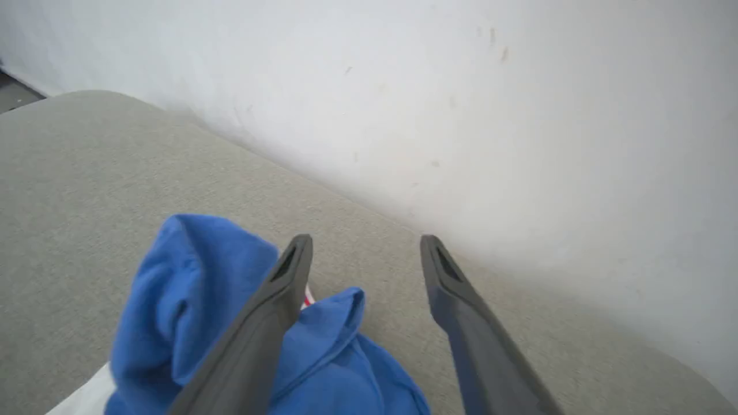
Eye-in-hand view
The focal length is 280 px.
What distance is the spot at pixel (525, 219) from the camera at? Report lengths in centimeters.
It's about 38cm away.
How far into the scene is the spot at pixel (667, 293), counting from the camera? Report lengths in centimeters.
It's roughly 33cm from the lens.
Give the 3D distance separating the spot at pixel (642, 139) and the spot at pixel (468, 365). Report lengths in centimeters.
My estimate is 32cm.
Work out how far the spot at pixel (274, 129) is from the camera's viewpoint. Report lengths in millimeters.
Somewhere near 540mm.
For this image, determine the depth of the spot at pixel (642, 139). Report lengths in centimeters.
Close to 26cm.
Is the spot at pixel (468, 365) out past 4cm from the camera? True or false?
true
